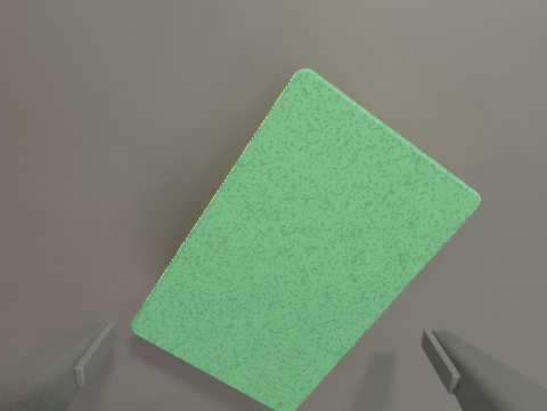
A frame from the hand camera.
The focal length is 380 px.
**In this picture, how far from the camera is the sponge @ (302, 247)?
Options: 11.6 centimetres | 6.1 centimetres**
11.6 centimetres

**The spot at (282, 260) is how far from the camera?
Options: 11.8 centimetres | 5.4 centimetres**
11.8 centimetres

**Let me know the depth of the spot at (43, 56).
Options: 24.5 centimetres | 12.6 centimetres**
12.6 centimetres

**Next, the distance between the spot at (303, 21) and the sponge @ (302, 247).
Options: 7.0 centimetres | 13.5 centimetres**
7.0 centimetres

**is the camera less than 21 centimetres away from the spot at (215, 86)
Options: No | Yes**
Yes

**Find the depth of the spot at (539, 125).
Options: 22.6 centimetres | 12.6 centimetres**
12.6 centimetres

